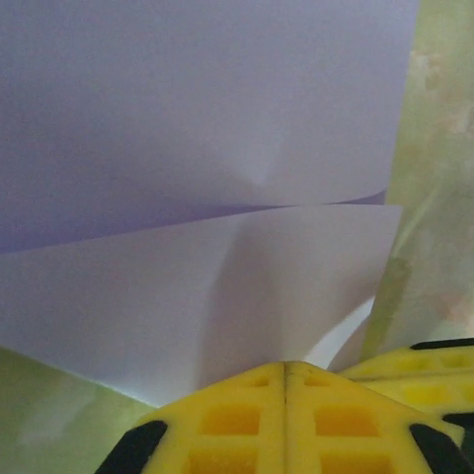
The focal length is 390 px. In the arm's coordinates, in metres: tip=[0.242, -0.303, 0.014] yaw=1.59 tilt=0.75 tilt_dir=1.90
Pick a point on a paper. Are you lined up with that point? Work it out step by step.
Paper: pixel (157, 313)
Spot straight below the gripper: (285, 357)
Error right in the image ~ -0.031 m
Error up in the image ~ 0.023 m
Image right, in the arm's axes = (cos(yaw), sin(yaw)) = (cos(1.59), sin(1.59)) = (-0.019, 1.000)
Image up, in the arm's axes = (-sin(yaw), cos(yaw)) = (-1.000, -0.019)
Move = error right * image right + error up * image up = -0.031 * (-0.019, 1.000) + 0.023 * (-1.000, -0.019) = (-0.022, -0.031) m
Goal = tip + move = (0.242, -0.303) + (-0.022, -0.031) = (0.220, -0.334) m
Length of the move = sqrt((-0.022)**2 + (-0.031)**2) = 0.038 m
Lined up (within 0.02 m)? 0.038 >= 0.02, so no
